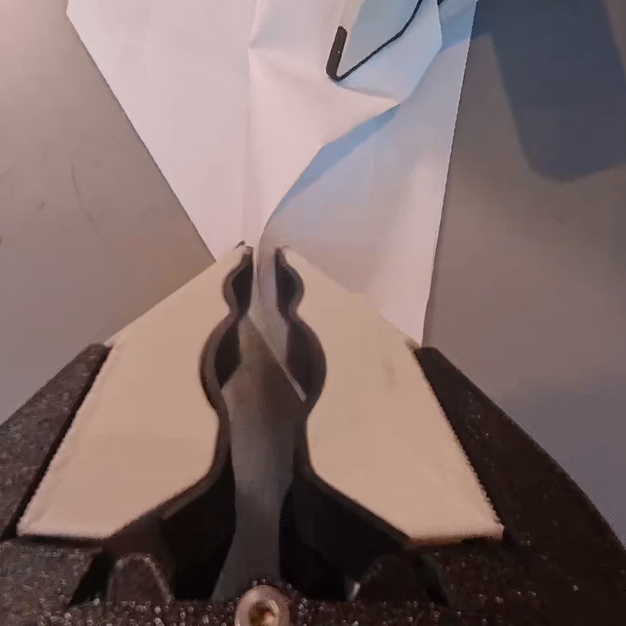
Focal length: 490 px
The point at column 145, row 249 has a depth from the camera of 15.4 cm.
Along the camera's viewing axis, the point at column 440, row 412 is 8.5 cm out.
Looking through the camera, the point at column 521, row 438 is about 8.1 cm away.
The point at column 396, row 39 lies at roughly 16.2 cm from the camera.
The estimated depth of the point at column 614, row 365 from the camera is 17.7 cm.
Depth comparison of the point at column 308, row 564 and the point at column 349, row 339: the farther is the point at column 308, row 564.
